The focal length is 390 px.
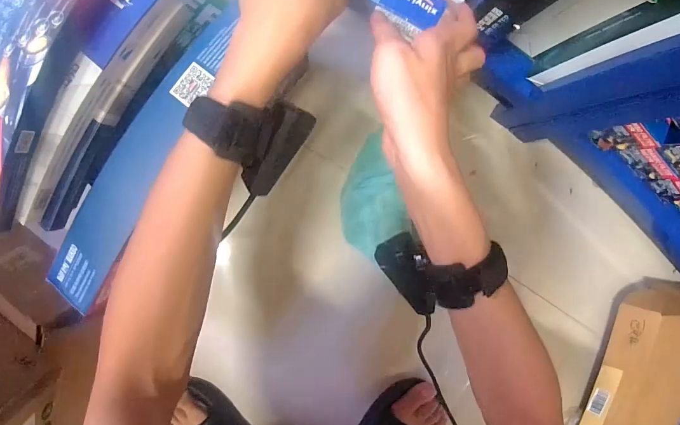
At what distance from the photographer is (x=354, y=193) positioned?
0.47 meters

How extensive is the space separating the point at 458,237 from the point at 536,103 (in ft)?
0.94

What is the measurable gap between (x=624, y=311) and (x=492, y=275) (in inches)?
18.01

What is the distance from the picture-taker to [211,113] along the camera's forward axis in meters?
0.24

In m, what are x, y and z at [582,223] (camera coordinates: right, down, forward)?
(0.387, 0.016, 0.542)

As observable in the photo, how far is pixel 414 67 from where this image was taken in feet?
0.77

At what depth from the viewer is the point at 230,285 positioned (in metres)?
0.51

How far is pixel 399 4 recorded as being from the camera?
0.32 meters

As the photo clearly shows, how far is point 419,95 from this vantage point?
0.23 metres

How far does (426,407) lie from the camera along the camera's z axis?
0.51m

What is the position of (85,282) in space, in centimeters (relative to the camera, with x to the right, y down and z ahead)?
(-24.5, 6.3, 31.2)

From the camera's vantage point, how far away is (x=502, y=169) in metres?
0.53

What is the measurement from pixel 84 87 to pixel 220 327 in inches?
14.59

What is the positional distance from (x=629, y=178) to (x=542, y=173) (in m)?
0.14

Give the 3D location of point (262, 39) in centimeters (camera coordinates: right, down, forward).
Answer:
(-4.8, -10.5, 21.9)

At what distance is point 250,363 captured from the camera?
0.52m

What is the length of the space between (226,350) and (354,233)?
249 mm
